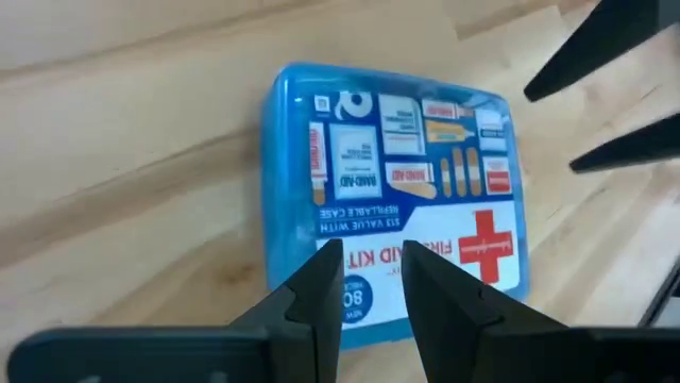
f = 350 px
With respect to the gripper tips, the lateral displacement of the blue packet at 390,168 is 1.4 cm right.
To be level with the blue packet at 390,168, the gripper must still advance 7.2 cm.
